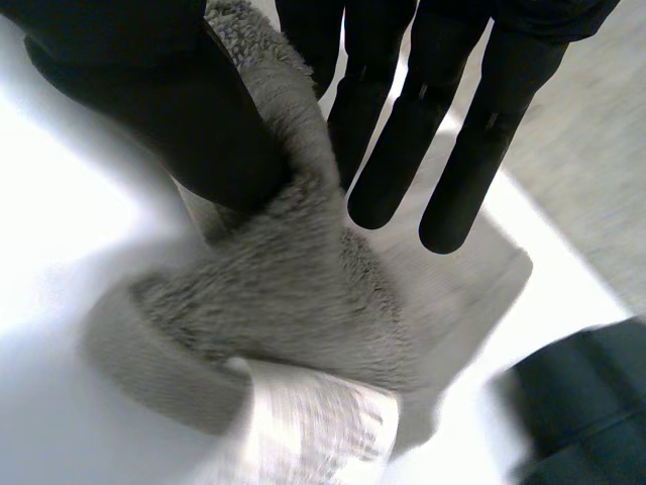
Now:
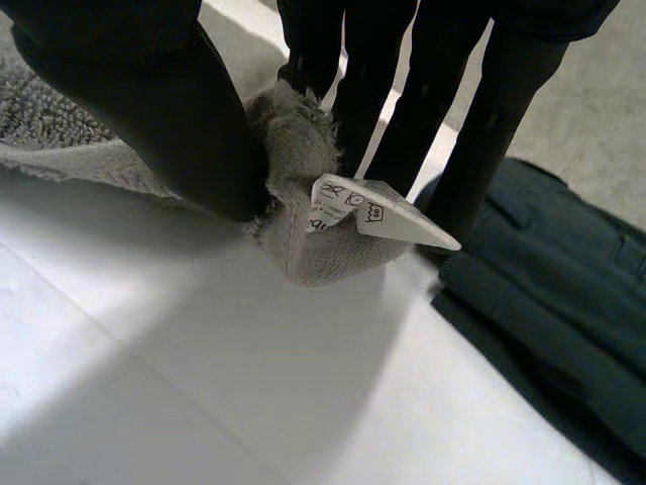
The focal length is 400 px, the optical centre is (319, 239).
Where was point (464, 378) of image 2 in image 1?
out of view
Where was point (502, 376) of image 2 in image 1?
out of view
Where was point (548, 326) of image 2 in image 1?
out of view
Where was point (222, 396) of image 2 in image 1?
out of view
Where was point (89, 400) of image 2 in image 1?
out of view
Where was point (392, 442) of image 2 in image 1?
out of view
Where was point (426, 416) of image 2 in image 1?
out of view
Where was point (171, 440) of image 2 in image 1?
out of view
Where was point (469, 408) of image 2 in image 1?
out of view
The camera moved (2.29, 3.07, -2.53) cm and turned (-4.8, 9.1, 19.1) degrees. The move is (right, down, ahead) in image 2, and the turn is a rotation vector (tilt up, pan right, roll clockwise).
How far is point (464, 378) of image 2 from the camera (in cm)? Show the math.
In image 1: out of view, so can't triangulate
Depth ≈ 18.4 cm
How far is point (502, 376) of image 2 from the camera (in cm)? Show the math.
In image 1: out of view, so can't triangulate
Depth ≈ 19.5 cm
